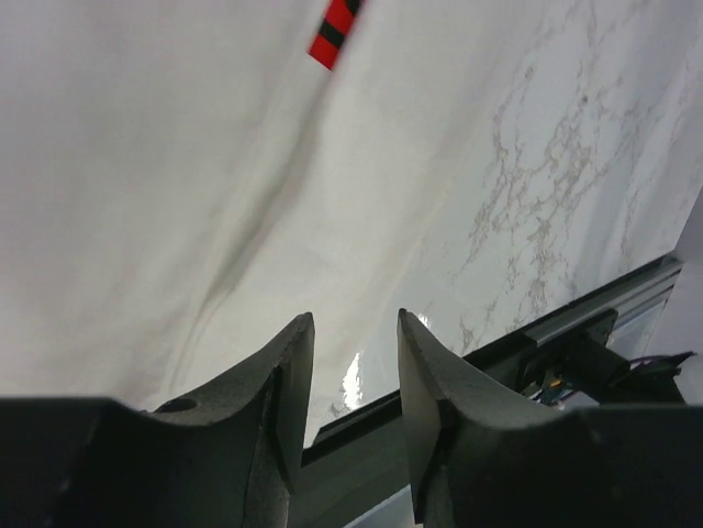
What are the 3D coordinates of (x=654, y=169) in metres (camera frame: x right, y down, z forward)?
(0.332, -0.107, 0.476)

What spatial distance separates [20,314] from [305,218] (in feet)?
0.458

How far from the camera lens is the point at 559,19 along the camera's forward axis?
29.0cm

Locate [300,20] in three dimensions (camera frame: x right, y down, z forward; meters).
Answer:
(-0.026, -0.113, 0.197)

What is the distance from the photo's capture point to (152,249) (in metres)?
0.203

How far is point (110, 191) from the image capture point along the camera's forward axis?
0.601 ft

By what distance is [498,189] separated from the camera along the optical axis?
1.092 ft

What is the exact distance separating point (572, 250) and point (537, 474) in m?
0.458

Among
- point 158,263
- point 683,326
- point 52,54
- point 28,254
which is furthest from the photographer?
point 683,326

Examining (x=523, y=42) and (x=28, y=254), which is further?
(x=523, y=42)

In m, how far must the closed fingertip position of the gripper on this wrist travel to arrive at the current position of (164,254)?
0.112

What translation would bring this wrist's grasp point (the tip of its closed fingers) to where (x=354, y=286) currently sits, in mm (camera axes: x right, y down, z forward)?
(-1, -5, 140)

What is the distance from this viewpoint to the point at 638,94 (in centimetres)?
39.0

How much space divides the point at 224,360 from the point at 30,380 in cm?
9.3

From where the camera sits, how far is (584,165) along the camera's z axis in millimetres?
390

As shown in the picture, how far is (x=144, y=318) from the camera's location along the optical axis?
216 millimetres

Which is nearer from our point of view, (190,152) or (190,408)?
(190,408)

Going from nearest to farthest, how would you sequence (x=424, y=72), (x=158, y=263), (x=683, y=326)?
(x=158, y=263)
(x=424, y=72)
(x=683, y=326)

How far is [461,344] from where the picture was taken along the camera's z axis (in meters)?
0.404

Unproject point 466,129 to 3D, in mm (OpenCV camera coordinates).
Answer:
(72, -91, 285)

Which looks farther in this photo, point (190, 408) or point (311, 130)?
point (311, 130)

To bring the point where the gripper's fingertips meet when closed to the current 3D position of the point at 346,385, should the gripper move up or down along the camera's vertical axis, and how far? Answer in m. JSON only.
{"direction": "down", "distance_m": 0.073}

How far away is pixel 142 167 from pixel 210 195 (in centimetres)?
3.3

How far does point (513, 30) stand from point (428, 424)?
27.5 centimetres

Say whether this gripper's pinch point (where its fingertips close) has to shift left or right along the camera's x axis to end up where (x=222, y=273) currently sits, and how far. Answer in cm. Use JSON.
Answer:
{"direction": "left", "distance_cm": 7.1}

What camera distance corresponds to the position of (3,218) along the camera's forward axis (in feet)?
0.545

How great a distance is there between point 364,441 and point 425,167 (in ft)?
0.790
